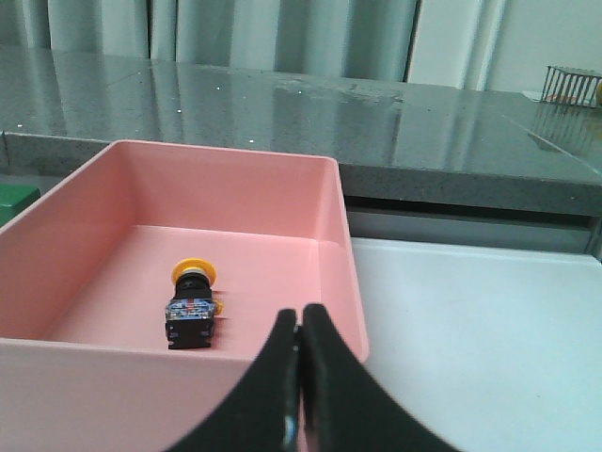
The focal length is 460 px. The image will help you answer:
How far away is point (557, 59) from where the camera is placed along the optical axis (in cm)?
109.1

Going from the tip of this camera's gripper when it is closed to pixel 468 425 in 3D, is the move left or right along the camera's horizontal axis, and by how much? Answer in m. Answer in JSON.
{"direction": "right", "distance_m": 0.115}

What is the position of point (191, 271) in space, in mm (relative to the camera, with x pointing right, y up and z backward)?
(-92, -49, -402)

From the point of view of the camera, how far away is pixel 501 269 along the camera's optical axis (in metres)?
0.526

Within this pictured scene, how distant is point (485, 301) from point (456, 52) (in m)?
0.802

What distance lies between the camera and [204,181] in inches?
20.30

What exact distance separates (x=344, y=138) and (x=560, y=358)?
34.9 cm

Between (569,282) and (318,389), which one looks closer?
(318,389)

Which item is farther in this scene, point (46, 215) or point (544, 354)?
point (544, 354)

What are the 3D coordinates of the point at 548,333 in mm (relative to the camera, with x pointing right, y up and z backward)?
(229, -108, -426)

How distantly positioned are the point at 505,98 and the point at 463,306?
0.728 meters

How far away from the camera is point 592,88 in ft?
3.293

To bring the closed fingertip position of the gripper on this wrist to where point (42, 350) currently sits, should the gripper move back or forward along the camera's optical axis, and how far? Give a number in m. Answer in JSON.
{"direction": "forward", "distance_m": 0.105}

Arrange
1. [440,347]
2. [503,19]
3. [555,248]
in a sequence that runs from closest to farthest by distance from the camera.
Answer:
[440,347], [555,248], [503,19]

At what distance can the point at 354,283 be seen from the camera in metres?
0.285

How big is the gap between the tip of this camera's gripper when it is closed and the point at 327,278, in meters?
0.296

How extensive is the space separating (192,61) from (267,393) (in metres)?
1.130

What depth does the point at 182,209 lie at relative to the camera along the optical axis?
53.1 centimetres

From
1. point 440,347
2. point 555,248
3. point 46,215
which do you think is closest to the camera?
point 46,215

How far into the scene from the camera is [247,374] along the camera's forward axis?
8.2 cm

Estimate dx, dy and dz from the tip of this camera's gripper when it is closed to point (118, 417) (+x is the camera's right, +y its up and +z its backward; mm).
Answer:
(-95, -71, -122)

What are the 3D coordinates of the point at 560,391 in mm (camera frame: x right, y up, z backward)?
(202, -135, -360)

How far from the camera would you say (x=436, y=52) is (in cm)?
109.7

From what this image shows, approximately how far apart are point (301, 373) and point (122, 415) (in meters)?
0.187

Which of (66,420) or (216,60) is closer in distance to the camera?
(66,420)

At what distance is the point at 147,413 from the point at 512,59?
3.712 ft

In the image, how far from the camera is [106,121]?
58.7 cm
